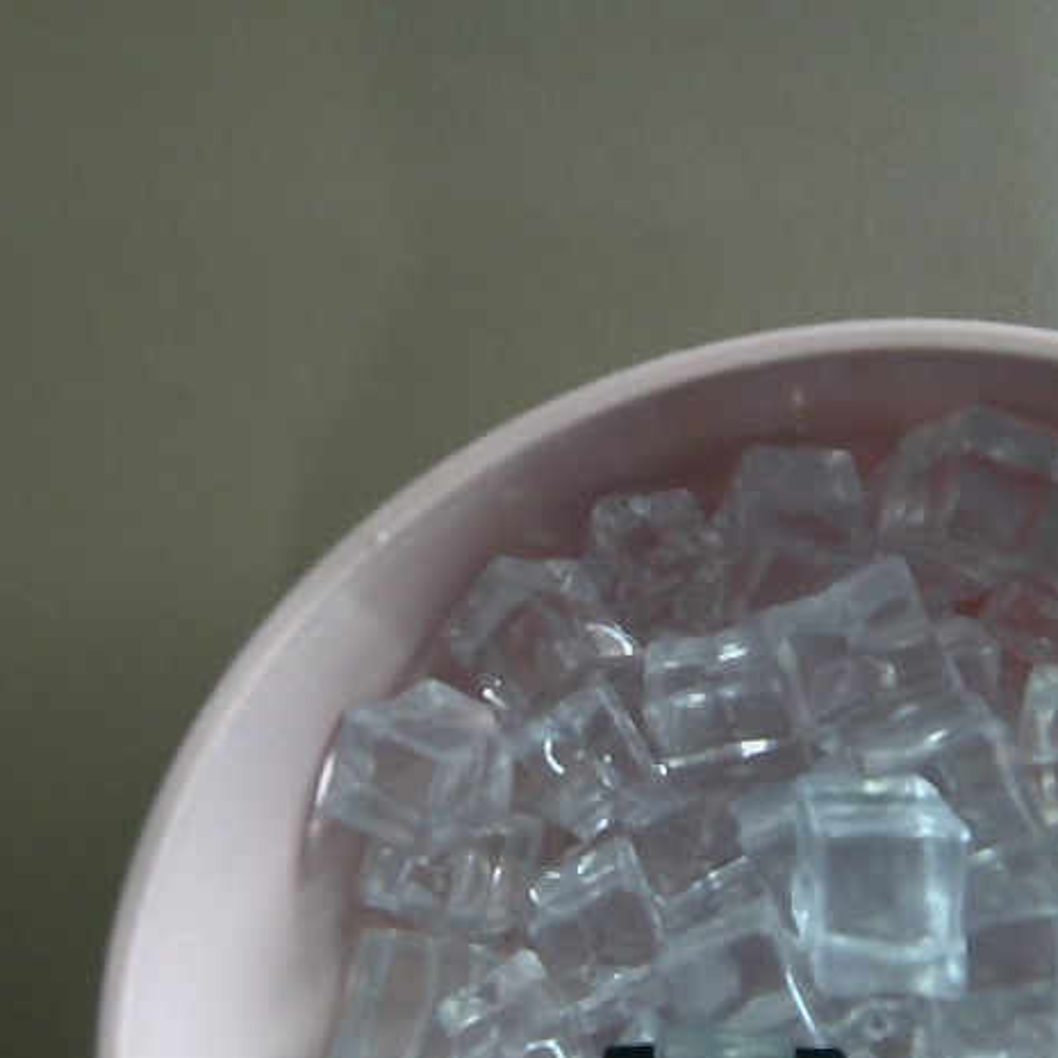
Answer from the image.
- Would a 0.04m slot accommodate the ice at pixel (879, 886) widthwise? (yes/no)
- yes
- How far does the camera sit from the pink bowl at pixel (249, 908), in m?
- Roughly 0.161m.
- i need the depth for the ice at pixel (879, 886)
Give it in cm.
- Depth: 14.5cm.
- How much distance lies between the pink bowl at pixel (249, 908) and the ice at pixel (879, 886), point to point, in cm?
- approx 9.4cm
